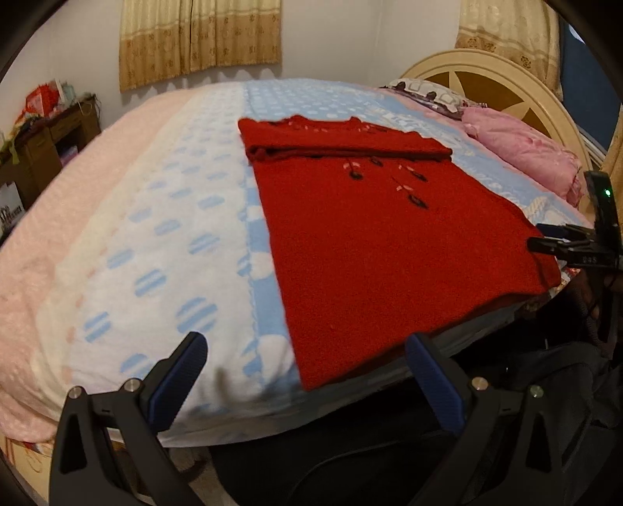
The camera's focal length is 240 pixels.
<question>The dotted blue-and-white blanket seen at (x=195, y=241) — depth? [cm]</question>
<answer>Somewhere near 19.8 cm.</answer>
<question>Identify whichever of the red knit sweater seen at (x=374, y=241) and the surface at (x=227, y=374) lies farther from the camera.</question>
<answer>the red knit sweater seen at (x=374, y=241)</answer>
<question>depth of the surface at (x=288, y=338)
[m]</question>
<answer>0.139 m, roughly.</answer>
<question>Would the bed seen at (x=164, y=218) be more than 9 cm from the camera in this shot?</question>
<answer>yes</answer>
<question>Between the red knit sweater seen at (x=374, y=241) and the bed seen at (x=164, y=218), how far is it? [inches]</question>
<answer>Somewhere around 8.4 in.</answer>
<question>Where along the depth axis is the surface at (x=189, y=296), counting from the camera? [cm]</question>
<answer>Approximately 15.6 cm.</answer>
